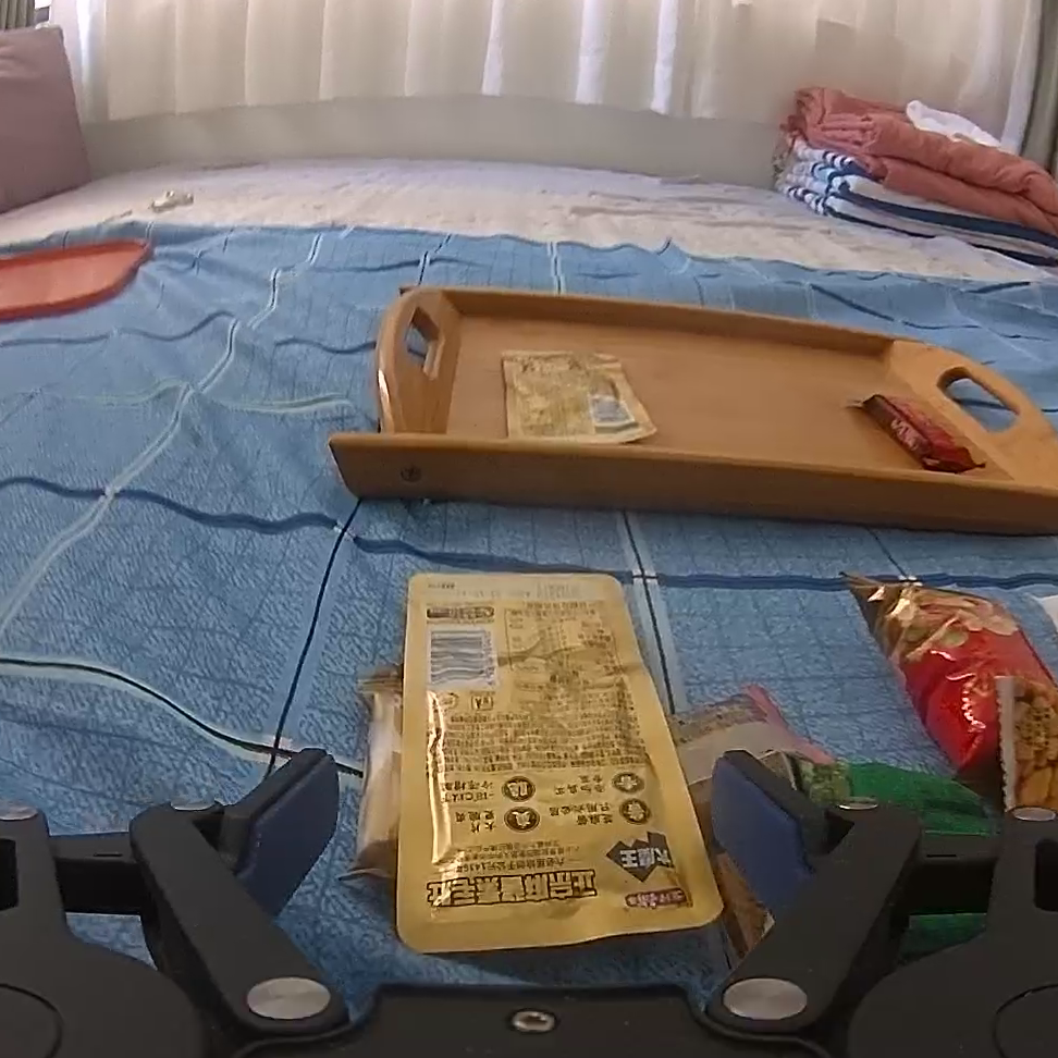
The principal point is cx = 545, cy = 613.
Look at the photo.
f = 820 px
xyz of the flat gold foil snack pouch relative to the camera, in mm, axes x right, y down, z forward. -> [1, 42, 180]
